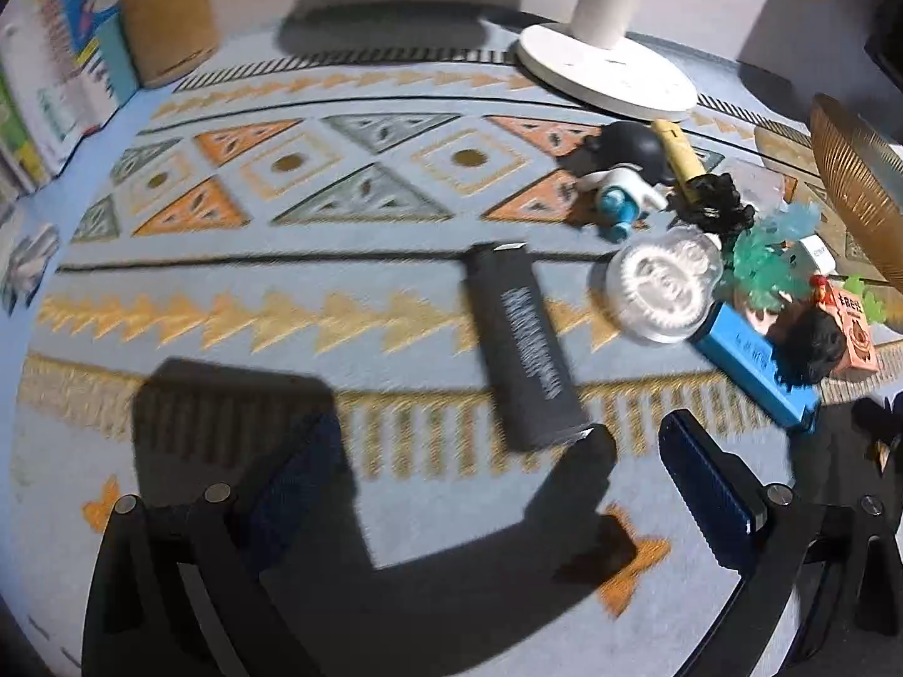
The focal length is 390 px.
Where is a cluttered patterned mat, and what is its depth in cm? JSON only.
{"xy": [250, 284], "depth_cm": 13.9}
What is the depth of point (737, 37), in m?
0.304
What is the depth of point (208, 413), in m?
0.109
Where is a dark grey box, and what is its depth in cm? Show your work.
Pixel: (522, 343)
Opposite edges: (481, 359), (556, 332)
Apparent size = √((556 − 481)² + (359 − 332)²) = 80 px
Physical size ≈ 2.9 cm
Depth = focal length × physical size ÷ apparent size = 390 × 2.9 ÷ 80 = 14.1 cm
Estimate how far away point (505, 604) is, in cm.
9.5
